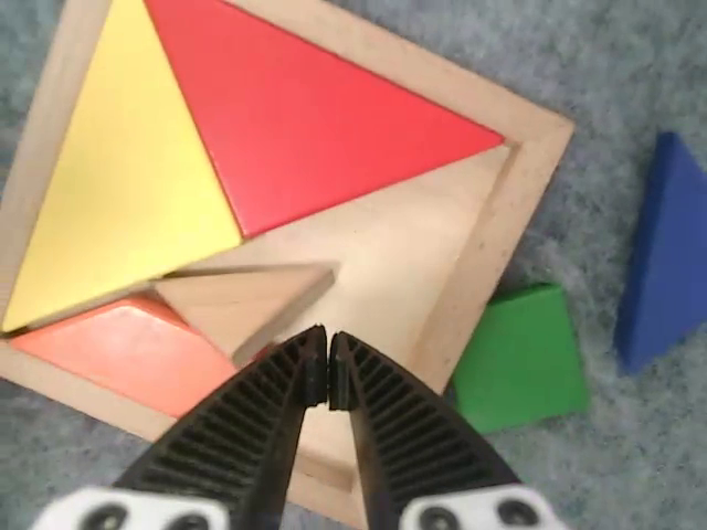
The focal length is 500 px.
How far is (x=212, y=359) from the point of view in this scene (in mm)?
136

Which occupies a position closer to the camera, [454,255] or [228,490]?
[228,490]

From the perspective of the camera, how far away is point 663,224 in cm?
13.2

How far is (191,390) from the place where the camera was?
13.7 centimetres

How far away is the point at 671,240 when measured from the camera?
0.13 meters

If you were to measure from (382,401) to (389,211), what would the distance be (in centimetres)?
5.6

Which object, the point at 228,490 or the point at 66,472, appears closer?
the point at 228,490

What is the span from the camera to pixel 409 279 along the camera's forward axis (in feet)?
0.46

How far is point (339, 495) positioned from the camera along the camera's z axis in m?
0.14

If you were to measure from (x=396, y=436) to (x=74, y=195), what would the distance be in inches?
3.91

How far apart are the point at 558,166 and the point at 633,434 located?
8.6cm

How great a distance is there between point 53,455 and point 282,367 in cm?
9.5

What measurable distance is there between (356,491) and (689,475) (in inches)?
4.18

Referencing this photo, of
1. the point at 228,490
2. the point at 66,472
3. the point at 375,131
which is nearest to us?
the point at 228,490

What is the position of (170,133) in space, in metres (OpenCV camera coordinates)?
(-0.044, -0.032, 0.125)

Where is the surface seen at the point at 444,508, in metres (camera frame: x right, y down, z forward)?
(0.014, 0.036, 0.073)

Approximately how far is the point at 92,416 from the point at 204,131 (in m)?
0.09

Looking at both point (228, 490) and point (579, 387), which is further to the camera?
point (579, 387)

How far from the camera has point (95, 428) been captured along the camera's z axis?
15.3 cm

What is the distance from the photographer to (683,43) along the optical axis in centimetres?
13.2

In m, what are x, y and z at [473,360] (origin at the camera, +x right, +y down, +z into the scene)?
(0.035, 0.028, 0.140)

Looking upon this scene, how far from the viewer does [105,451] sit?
15.4cm

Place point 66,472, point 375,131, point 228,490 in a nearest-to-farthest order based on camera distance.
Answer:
1. point 228,490
2. point 375,131
3. point 66,472
